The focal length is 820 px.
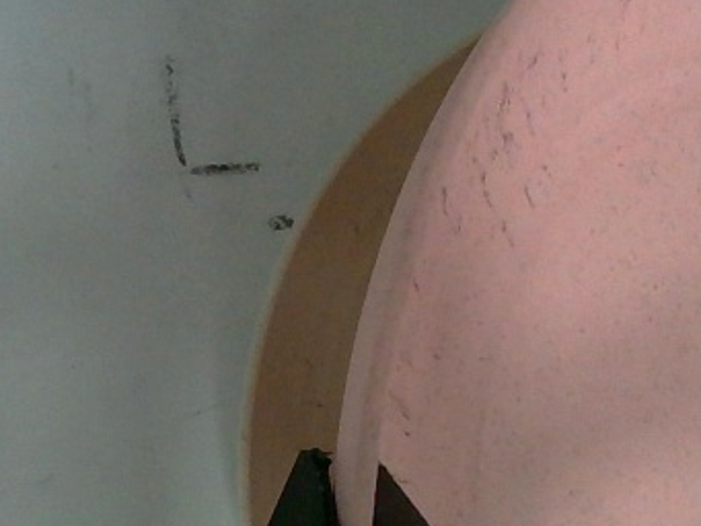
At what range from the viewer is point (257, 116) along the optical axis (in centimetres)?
20.1

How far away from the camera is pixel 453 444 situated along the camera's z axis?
0.126 meters

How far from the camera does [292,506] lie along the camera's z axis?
0.282 feet

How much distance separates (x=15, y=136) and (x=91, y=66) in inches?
0.99

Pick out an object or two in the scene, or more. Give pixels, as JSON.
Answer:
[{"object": "beige plate", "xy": [309, 340]}]

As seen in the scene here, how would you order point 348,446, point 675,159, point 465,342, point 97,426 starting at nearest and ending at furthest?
point 348,446 → point 465,342 → point 675,159 → point 97,426

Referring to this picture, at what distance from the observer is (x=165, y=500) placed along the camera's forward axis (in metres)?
0.181

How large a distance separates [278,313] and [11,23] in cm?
10.0

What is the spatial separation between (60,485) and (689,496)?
12.6cm

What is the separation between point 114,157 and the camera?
0.626 ft

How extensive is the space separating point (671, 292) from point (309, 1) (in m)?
0.114

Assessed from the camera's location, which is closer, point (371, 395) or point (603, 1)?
point (371, 395)

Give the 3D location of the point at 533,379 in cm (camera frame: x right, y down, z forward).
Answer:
(2.9, 1.9, 13.4)

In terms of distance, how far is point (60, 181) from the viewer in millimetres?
187

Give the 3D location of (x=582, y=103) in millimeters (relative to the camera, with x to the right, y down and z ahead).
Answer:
(38, -27, 144)

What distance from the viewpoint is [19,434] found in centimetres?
17.5

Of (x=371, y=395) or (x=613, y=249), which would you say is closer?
(x=371, y=395)

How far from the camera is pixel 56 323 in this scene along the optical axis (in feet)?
0.594
